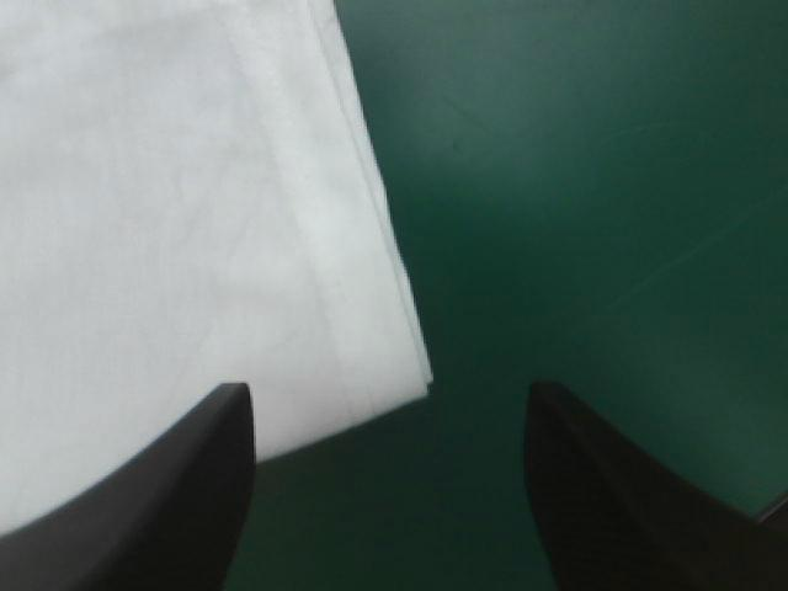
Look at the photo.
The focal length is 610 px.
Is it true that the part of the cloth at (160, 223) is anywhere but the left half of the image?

no

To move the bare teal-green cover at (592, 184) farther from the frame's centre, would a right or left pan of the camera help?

left

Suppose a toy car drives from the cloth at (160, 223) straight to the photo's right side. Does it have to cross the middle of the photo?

yes

